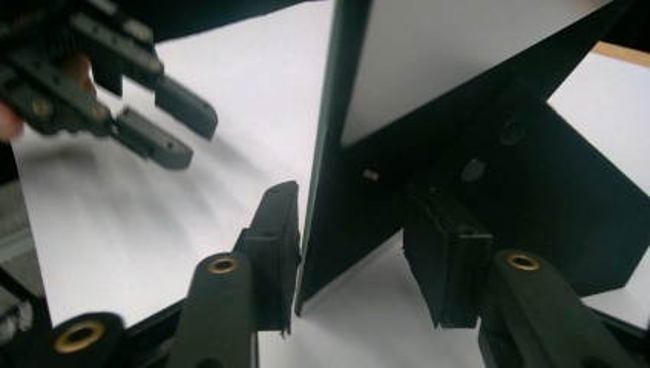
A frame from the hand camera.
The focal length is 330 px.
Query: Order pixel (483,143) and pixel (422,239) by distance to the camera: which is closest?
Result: pixel (422,239)
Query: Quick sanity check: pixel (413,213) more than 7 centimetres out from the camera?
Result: yes
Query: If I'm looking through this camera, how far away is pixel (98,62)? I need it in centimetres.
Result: 20.1
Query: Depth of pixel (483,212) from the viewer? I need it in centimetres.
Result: 11.9
